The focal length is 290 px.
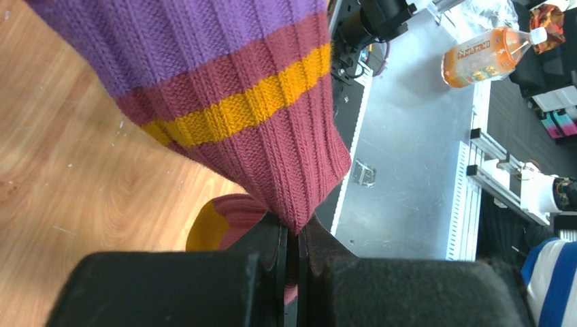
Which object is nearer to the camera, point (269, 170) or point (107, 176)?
point (269, 170)

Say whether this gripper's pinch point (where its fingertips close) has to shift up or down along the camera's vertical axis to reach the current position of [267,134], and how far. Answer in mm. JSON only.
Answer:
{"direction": "up", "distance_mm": 28}

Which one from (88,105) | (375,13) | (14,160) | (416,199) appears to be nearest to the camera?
(14,160)

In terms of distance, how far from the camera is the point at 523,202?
2.831ft

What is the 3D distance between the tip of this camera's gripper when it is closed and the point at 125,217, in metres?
0.284

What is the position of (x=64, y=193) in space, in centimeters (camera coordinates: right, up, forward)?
(-25.1, -2.9, 31.8)

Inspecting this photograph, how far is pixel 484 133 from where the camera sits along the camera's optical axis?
2.620 ft

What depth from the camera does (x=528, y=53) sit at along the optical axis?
1889 mm

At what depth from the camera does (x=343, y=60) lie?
0.552 m

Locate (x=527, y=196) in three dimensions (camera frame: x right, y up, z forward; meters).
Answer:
(0.698, -0.089, 0.866)

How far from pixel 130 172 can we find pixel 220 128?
0.326 meters

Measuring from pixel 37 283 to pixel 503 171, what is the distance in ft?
3.485

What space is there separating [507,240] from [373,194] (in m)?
0.618

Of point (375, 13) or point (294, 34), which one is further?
point (375, 13)

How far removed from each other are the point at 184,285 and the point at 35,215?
0.376 m

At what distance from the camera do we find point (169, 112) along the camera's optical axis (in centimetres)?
8.0

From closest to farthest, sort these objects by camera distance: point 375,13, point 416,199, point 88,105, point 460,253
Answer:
point 88,105, point 375,13, point 416,199, point 460,253

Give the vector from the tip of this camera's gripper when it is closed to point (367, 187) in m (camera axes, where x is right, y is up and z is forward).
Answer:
(0.143, -0.022, 0.414)

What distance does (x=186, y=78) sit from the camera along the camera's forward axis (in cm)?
7.5

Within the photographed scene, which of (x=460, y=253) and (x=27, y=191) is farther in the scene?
(x=460, y=253)

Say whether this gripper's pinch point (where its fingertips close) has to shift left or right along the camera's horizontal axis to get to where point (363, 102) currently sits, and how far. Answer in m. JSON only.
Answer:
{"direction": "right", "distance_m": 0.141}

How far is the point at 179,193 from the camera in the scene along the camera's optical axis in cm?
38.2

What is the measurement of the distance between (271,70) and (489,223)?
0.973 metres

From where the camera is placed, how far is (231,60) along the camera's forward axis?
0.075 metres

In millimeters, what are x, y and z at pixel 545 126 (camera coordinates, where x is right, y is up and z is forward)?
(3078, 492, 3548)

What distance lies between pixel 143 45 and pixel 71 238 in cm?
34.0

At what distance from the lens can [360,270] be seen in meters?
0.033
